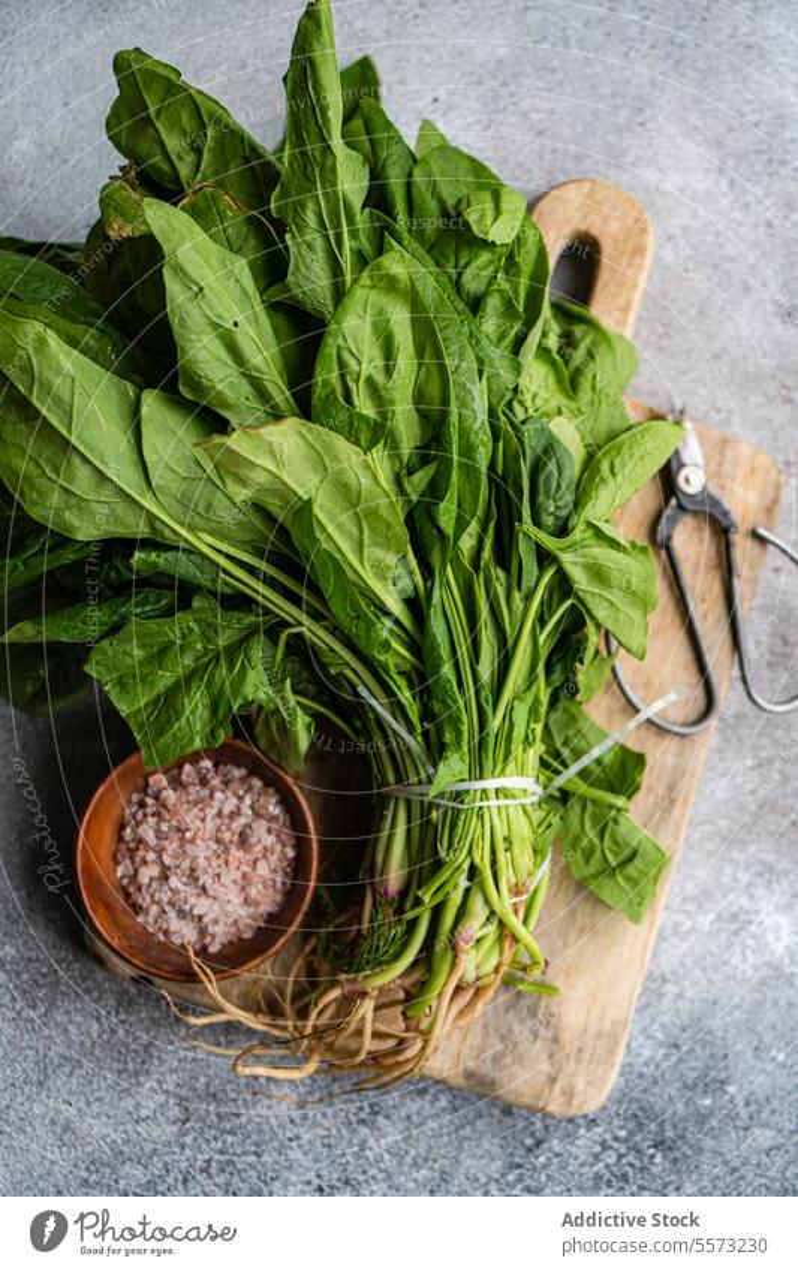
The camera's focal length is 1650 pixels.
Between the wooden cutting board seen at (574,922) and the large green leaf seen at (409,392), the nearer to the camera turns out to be the large green leaf.
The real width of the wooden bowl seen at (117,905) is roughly 86 millimetres.
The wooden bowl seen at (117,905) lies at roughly 588 millimetres from the camera.
